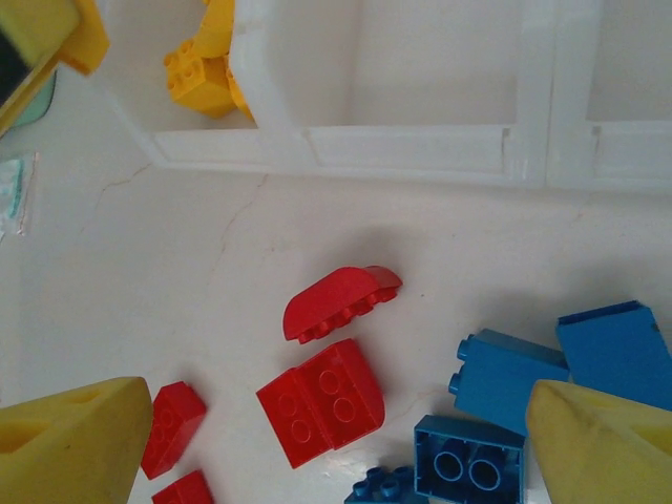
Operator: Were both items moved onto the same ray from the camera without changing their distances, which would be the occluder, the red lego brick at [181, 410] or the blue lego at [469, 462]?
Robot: The blue lego.
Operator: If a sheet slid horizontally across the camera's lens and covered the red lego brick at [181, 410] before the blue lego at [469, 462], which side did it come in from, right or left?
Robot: Left.
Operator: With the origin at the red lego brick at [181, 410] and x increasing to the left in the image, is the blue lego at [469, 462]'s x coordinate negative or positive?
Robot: Negative.
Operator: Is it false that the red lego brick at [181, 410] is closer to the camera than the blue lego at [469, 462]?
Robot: Yes.
